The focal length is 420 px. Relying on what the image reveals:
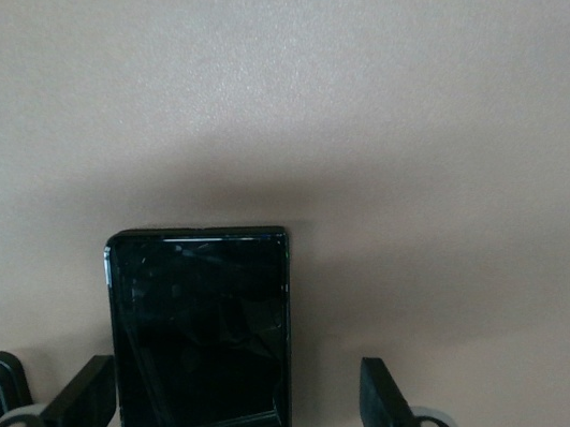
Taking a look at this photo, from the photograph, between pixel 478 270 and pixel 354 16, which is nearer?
pixel 354 16

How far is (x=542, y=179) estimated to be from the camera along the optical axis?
0.564 feet

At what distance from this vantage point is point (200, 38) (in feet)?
0.500

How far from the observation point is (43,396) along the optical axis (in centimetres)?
17.8

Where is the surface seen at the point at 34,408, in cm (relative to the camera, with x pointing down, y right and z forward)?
(8.0, -10.3, 16.5)

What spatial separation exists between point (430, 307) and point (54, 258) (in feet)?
0.521

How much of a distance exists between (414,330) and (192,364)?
0.095 metres

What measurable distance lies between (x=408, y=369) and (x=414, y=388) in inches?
0.40

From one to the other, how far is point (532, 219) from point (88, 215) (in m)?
0.181

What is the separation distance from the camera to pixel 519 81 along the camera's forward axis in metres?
0.163

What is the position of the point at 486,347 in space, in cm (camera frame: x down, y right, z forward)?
(5.8, 8.8, 18.6)

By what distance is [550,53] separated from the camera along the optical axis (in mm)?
162

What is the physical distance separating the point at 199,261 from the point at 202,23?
0.288 ft

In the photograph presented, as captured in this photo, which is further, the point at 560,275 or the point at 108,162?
the point at 560,275

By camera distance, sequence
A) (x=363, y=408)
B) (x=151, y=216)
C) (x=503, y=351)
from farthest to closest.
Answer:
(x=503, y=351)
(x=151, y=216)
(x=363, y=408)

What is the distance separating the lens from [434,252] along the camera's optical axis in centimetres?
17.5

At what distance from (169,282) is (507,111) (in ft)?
0.476

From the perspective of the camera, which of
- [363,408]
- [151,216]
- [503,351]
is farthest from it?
[503,351]

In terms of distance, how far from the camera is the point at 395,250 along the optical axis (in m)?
0.174

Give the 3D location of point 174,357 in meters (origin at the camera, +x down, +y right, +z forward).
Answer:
(0.054, -0.041, 0.153)

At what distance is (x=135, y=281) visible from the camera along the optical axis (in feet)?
0.486

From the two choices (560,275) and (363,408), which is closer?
(363,408)

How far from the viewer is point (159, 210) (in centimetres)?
16.4
